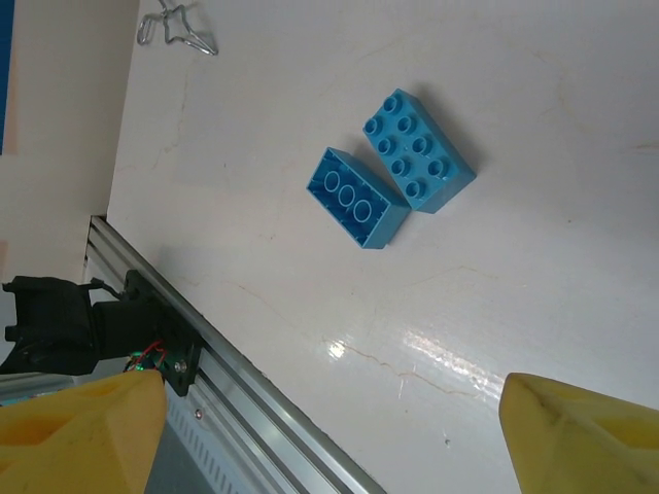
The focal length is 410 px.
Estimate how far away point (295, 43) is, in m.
0.317
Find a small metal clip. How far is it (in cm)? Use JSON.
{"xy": [193, 40], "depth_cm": 42.6}
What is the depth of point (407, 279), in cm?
23.6
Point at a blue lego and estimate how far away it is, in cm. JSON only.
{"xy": [428, 170], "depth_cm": 20.2}
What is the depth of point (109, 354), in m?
0.416
